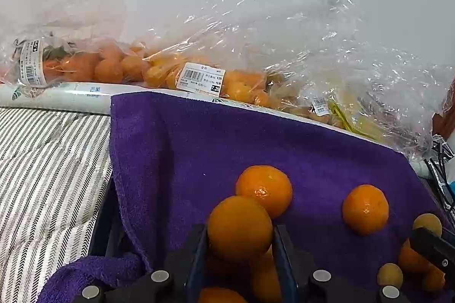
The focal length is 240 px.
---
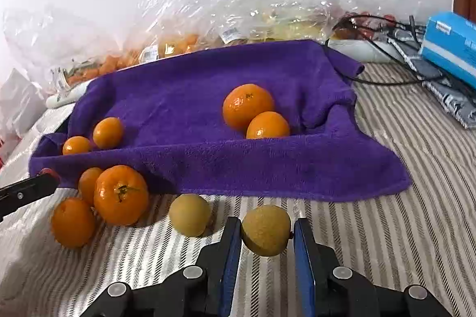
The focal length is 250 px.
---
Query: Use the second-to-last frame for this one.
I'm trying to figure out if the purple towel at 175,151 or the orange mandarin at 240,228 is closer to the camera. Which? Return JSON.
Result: {"answer": "orange mandarin"}
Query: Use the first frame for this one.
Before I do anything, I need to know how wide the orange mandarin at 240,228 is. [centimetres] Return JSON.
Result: {"answer_cm": 3.3}
